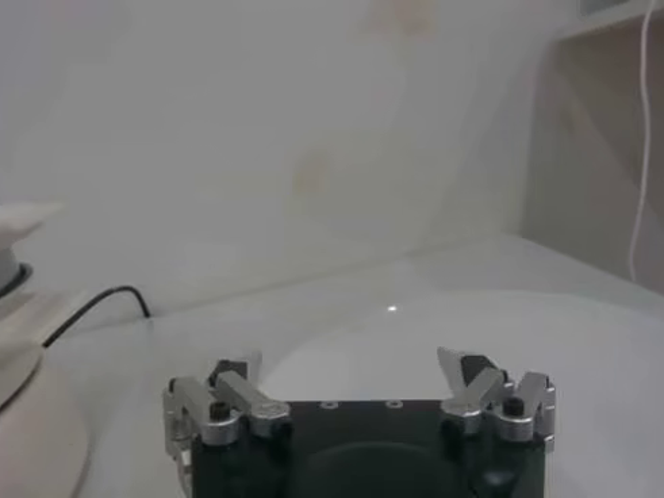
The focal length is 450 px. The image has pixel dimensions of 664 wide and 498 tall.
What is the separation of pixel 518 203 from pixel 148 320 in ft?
1.77

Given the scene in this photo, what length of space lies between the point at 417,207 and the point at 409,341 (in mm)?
280

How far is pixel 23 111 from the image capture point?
0.53m

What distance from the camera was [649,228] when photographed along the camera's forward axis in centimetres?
68.2

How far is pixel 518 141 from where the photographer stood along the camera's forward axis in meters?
0.62

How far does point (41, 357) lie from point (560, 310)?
395mm

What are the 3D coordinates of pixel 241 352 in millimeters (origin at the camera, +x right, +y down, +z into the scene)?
(-93, 106, 455)

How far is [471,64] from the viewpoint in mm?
585

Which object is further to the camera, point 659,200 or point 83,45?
point 659,200

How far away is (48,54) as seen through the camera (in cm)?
51.3

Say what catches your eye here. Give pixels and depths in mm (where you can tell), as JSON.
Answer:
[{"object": "black cable", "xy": [122, 288]}, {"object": "white plate", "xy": [599, 352], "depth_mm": 315}]

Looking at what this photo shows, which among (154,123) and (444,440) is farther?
(154,123)

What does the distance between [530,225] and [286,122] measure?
0.39m

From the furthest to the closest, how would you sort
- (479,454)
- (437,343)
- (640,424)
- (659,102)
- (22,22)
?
(659,102) > (22,22) > (437,343) > (640,424) > (479,454)

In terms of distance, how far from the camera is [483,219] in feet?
2.12

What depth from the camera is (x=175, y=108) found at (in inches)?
21.41

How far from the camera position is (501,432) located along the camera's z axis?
0.472 feet

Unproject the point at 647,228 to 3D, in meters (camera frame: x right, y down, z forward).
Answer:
(0.486, -0.032, 0.682)
